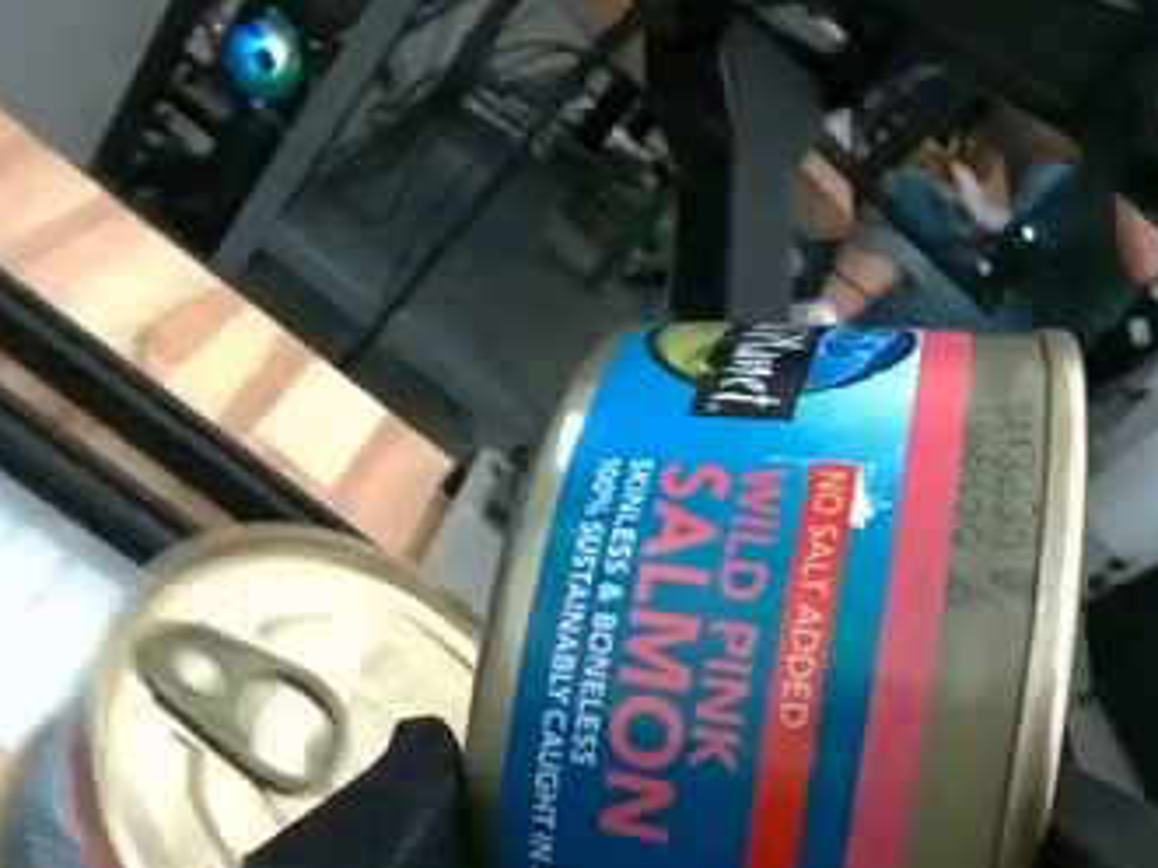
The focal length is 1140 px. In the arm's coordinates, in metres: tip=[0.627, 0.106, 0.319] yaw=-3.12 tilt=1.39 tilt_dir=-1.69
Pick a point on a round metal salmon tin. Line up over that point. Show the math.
Round metal salmon tin: at (778, 729)
Spot straight below the gripper: (699, 778)
Error right in the picture ≈ -0.010 m, after correcting for the viewing angle (in raw pixels, the point is right of the landing spot)
Error up in the picture ≈ -0.018 m, after correcting for the viewing angle (in raw pixels, the point is above the landing spot)
Picture right, in the arm's axes = (cos(yaw), sin(yaw)) = (cos(-3.12), sin(-3.12)) = (-1.000, -0.022)
Picture up, in the arm's axes = (-sin(yaw), cos(yaw)) = (0.022, -1.000)
Move = error right * picture right + error up * picture up = -0.010 * (-1.000, -0.022) + (-0.018) * (0.022, -1.000) = (0.010, 0.018) m
Target = tip + move = (0.627, 0.106) + (0.010, 0.018) = (0.637, 0.124) m
Length of the move = sqrt(0.010^2 + 0.018^2) = 0.021 m
Already lined up (within 0.02 m)? 0.021 >= 0.02, so no
